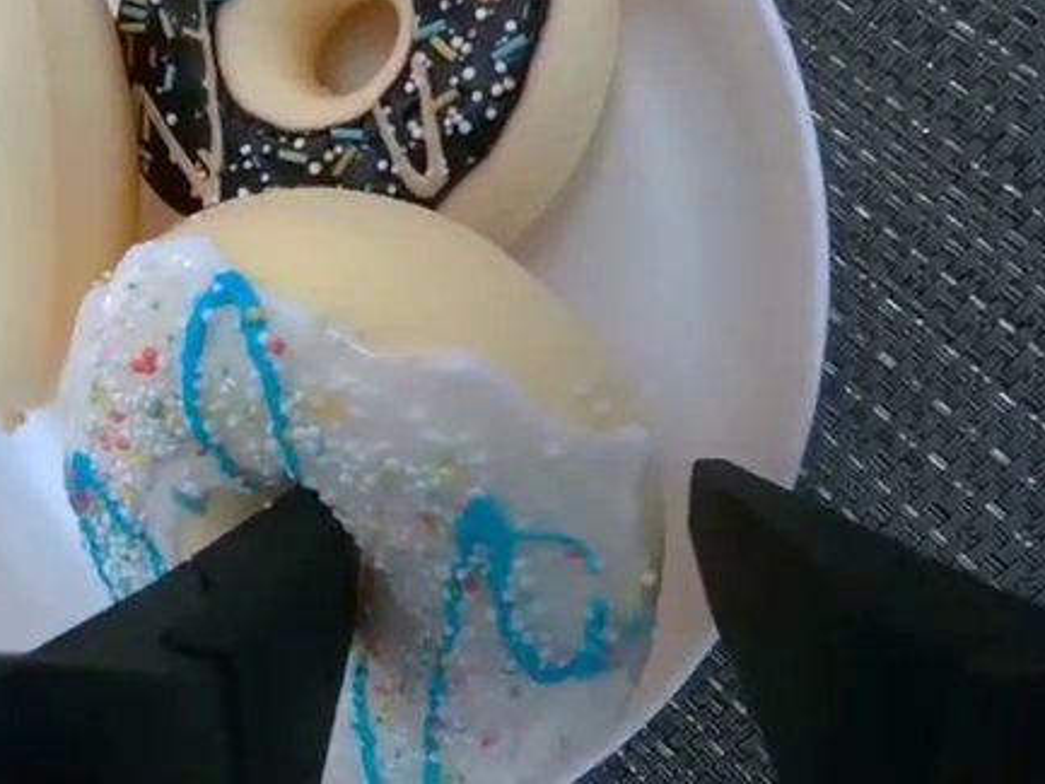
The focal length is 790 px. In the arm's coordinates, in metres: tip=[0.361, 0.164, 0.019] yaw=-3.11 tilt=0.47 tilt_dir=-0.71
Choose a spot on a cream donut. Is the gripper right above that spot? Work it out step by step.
Cream donut: at (380, 447)
Spot straight below the gripper: (531, 489)
Gap right in the picture ≈ -0.009 m
Gap up in the picture ≈ 0.009 m
Picture right, in the arm's axes = (cos(yaw), sin(yaw)) = (cos(-3.11), sin(-3.11)) = (-1.000, -0.032)
Picture up, in the arm's axes = (-sin(yaw), cos(yaw)) = (0.032, -1.000)
Move = gap right × picture right + gap up × picture up = -0.009 × (-1.000, -0.032) + 0.009 × (0.032, -1.000) = (0.009, -0.009) m
Target = tip + move = (0.361, 0.164) + (0.009, -0.009) = (0.370, 0.155) m
Length of the move = √(0.009² + (-0.009)²) = 0.013 m
Lined up (within 0.02 m)? 0.013 < 0.02, so yes
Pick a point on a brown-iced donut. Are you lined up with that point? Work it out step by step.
Brown-iced donut: at (476, 61)
Spot straight below the gripper: (531, 489)
Gap right in the picture ≈ -0.007 m
Gap up in the picture ≈ 0.058 m
Picture right, in the arm's axes = (cos(yaw), sin(yaw)) = (cos(-3.11), sin(-3.11)) = (-1.000, -0.032)
Picture up, in the arm's axes = (-sin(yaw), cos(yaw)) = (0.032, -1.000)
Move = gap right × picture right + gap up × picture up = -0.007 × (-1.000, -0.032) + 0.058 × (0.032, -1.000) = (0.009, -0.058) m
Target = tip + move = (0.361, 0.164) + (0.009, -0.058) = (0.370, 0.106) m
Length of the move = √(0.009² + (-0.058)²) = 0.059 m
Lined up (within 0.02 m)? 0.059 ≥ 0.02, so no
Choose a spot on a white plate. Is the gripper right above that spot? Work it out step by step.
White plate: at (768, 203)
Spot straight below the gripper: (531, 489)
Gap right in the picture ≈ 0.030 m
Gap up in the picture ≈ 0.040 m
Picture right, in the arm's axes = (cos(yaw), sin(yaw)) = (cos(-3.11), sin(-3.11)) = (-1.000, -0.032)
Picture up, in the arm's axes = (-sin(yaw), cos(yaw)) = (0.032, -1.000)
Move = gap right × picture right + gap up × picture up = 0.030 × (-1.000, -0.032) + 0.040 × (0.032, -1.000) = (-0.029, -0.041) m
Target = tip + move = (0.361, 0.164) + (-0.029, -0.041) = (0.332, 0.123) m
Length of the move = √((-0.029)² + (-0.041)²) = 0.050 m
Lined up (within 0.02 m)? 0.050 ≥ 0.02, so no
